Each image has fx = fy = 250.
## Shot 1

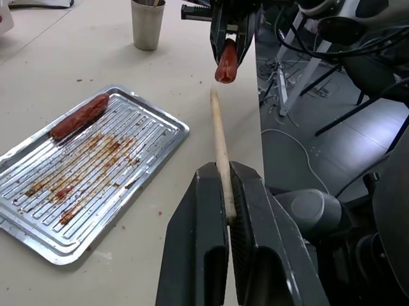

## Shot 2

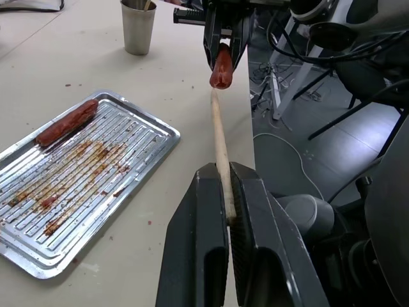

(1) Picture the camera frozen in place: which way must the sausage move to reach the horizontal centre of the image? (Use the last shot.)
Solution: right
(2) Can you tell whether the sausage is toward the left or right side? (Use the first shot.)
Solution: left
